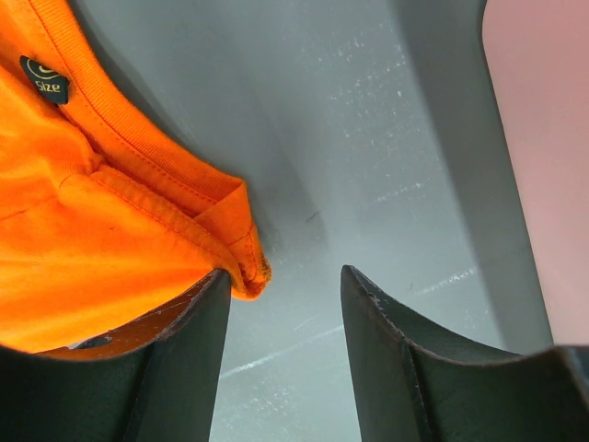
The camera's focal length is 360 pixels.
Operator: Where along the depth axis is point column 313, row 92, counting from the camera?
Robot: 0.139 meters
Operator: Is point column 572, row 417 further away from the camera than point column 295, row 212? Reply YES or NO.
Robot: NO
Operator: Depth to point column 433, row 69, please.
Robot: 0.137 meters
Operator: i need the depth for point column 493, row 186
Robot: 0.160 meters
Operator: What's the camera's distance to point column 449, row 307?
Robot: 0.191 meters
Operator: Looking at this photo, what's the depth of point column 230, row 33?
Robot: 0.128 meters
Operator: Point column 572, row 417 is how far from point column 230, row 33?
Robot: 0.138 meters
